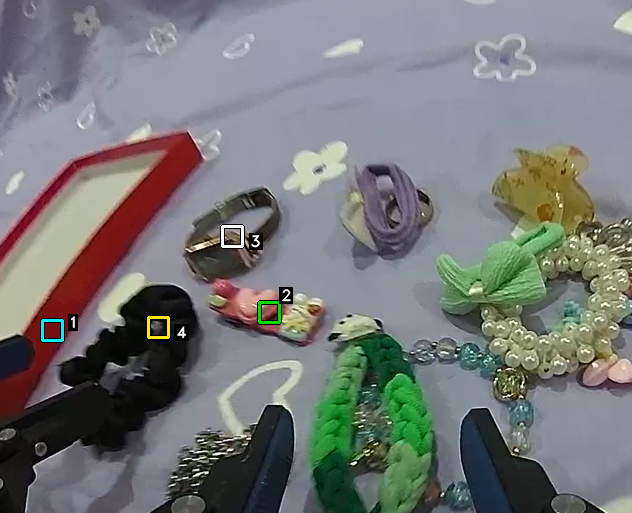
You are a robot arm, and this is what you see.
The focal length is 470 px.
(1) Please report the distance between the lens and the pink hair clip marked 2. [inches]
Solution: 8.0 in
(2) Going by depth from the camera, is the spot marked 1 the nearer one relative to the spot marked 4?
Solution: nope
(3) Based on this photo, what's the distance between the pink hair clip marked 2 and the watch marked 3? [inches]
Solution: 2.2 in
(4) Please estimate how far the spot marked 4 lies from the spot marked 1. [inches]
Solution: 4.0 in
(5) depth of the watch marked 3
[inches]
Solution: 9.4 in
